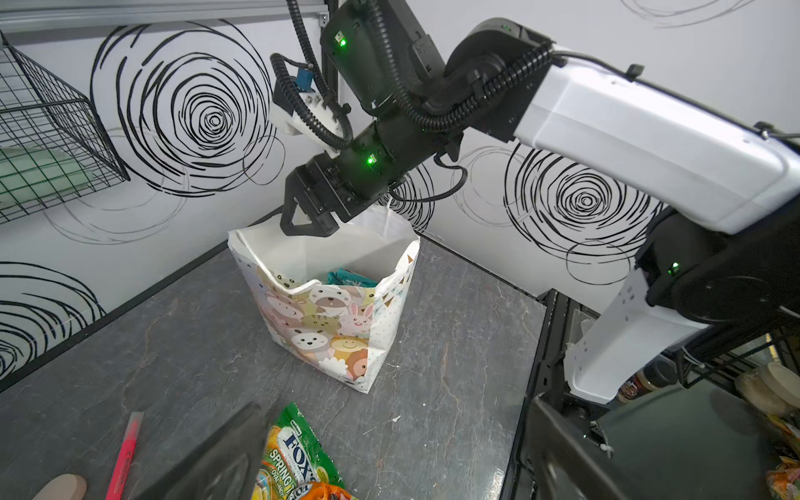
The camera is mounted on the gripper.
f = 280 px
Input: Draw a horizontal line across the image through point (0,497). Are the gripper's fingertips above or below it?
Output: Above
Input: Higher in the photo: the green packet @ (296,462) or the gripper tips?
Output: The gripper tips
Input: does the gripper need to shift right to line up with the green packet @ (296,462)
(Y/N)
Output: N
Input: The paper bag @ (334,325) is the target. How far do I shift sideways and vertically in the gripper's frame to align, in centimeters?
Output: Left by 8.3 cm, down by 15.9 cm
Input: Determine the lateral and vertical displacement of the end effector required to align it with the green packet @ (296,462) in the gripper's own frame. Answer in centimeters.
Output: Left by 13.8 cm, down by 32.4 cm
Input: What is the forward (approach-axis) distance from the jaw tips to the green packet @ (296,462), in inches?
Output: 6.2 in
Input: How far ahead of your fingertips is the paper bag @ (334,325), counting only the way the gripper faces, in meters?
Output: 0.227 m
